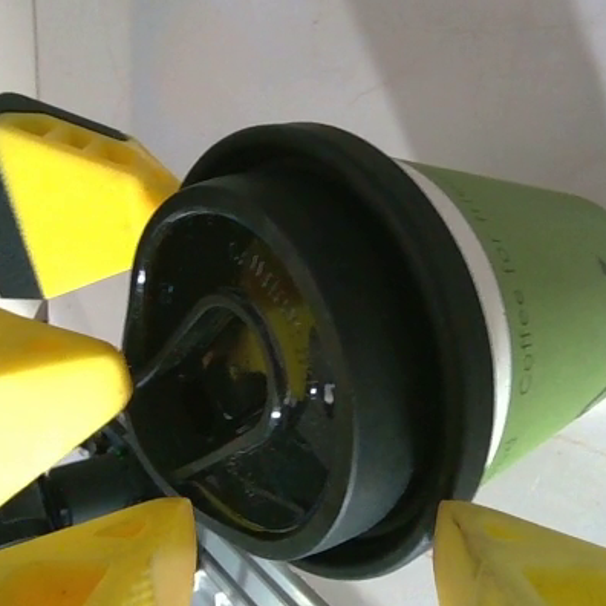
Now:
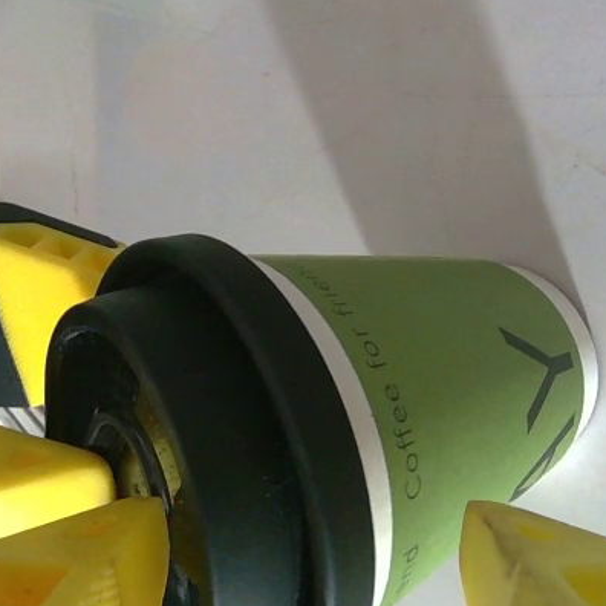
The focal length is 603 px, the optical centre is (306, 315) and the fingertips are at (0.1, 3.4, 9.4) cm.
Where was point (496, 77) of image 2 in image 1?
[545, 8]
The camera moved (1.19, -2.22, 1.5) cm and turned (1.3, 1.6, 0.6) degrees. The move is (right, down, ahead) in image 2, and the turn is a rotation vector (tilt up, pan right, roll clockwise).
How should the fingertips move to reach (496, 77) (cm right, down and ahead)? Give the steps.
In image 1: (545, 8)
Lens distortion: small
Corrected for the turn = (545, 8) rotated by (-1.3, -1.6, -0.6) degrees = (520, 26)
Parallax in y = 26 - 77 = -51 px
Pixels from centre = 26 - 315 = -289 px
Depth = (focal length · move down - pixels from centre · move ahead) / parallax = (603 · (-2.22) - (-289) · 1.5) / (-51) = (-1338.66 - (-433.5)) / (-51) = -905.16 / (-51) = 17.7 cm
Right of the camera = (x - centre x) · depth / focal length = (496 - 306) · 17.7 / 603 = 5.6 cm
Down from the camera = (y - centre y) · depth / focal length = (77 - 315) · 17.7 / 603 = -7.0 cm
Offset = (right, down, depth) - fingertips = (5.6, -7.0, 17.7) - (0.1, 3.4, 9.4) = (5.5, -10.4, 8.3) cm
Is that point where the fingertips would close? no
